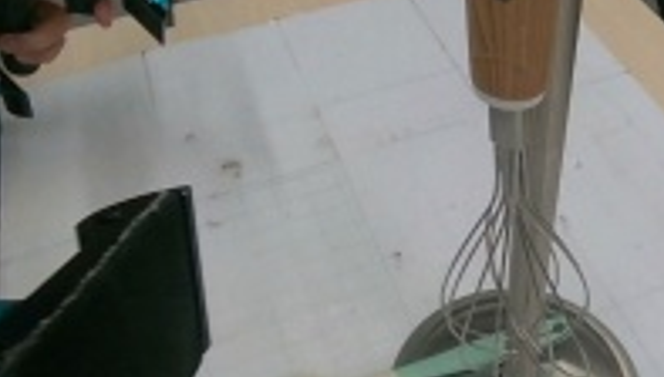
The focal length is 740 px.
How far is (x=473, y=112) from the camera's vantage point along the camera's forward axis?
0.583 metres

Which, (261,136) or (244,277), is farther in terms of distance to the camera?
(261,136)

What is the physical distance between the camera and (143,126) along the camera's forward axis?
624mm

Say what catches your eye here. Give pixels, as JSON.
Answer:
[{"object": "wooden-handled wire whisk", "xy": [520, 8]}]

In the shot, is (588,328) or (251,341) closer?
(588,328)

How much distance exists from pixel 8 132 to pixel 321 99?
0.838 ft

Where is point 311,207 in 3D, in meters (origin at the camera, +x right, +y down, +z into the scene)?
(-0.012, 0.013, 0.538)

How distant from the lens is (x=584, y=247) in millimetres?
479

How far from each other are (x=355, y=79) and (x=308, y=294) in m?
0.218

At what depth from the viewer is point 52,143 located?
2.046 ft

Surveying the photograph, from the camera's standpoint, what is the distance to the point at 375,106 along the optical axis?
1.974ft

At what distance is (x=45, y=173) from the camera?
600 millimetres

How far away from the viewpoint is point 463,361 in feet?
1.347

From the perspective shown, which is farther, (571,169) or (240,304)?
(571,169)

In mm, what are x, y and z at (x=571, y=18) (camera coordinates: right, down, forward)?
(73, -52, 216)

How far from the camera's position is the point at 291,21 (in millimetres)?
695

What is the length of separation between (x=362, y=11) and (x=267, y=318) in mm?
335

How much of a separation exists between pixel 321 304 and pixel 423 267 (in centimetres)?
7.1
